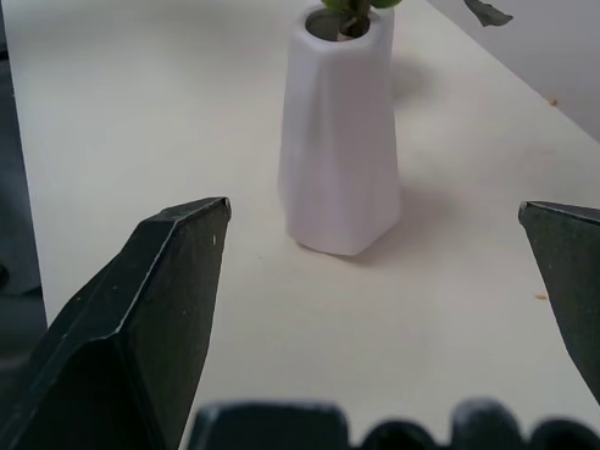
Q: the tall vase near (337, 160) how wide
A) 11.3 cm B) 6.0 cm
A: B)
Q: what is distance of the tall vase near (337, 160) to the camera
A) 25.1 cm B) 84.7 cm C) 46.1 cm D) 155.5 cm
A: A)
